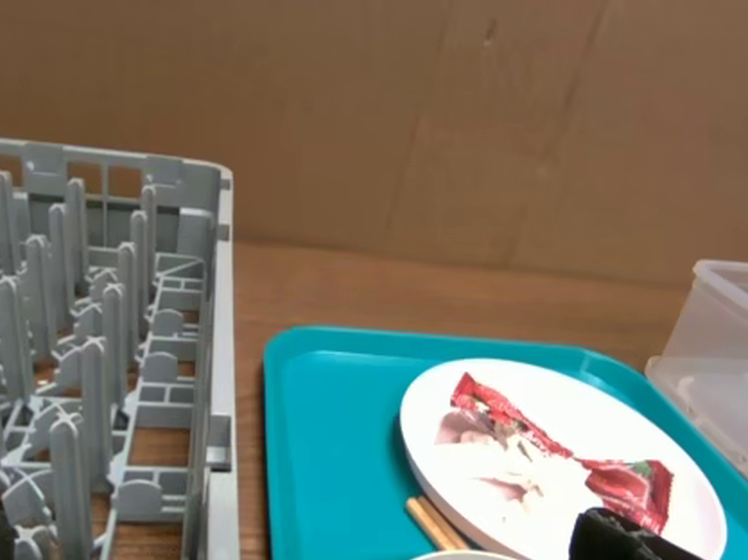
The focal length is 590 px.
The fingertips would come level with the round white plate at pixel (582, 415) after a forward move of 261 millimeters.
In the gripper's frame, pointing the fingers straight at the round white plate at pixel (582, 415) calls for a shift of 198 millimeters to the right and 159 millimeters down.
